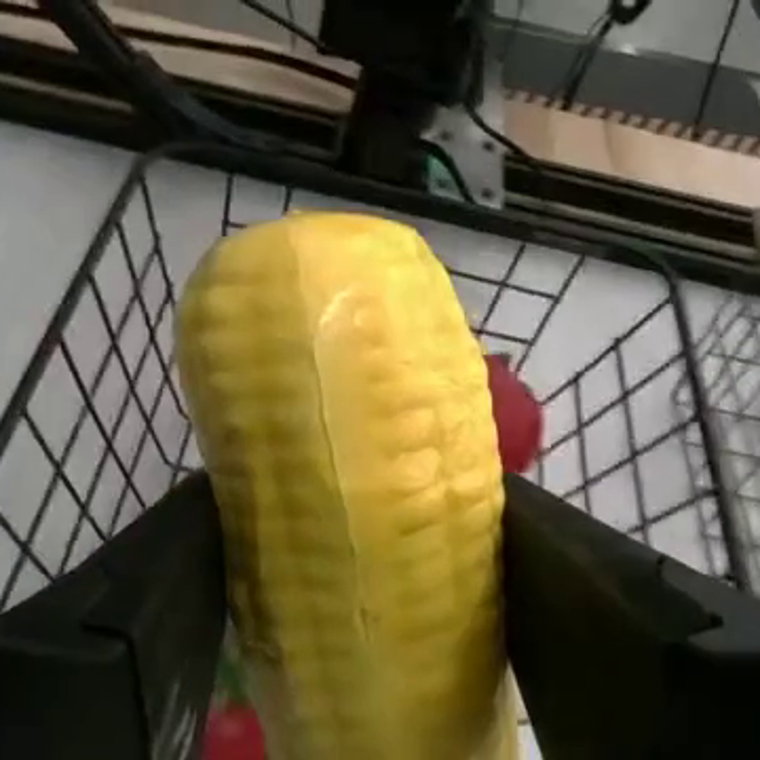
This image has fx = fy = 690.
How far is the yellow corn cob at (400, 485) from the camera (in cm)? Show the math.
True span ≈ 3.9 cm
Opposite edges: (220, 519), (501, 467)
Span in the image = √((501 − 220)² + (519 − 467)²) = 286 px
Distance = focal length × true span ÷ span in the image = 690 × 3.9 ÷ 286 = 9.4 cm
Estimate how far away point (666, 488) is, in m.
0.365
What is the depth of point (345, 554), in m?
0.087
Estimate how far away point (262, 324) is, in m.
0.088
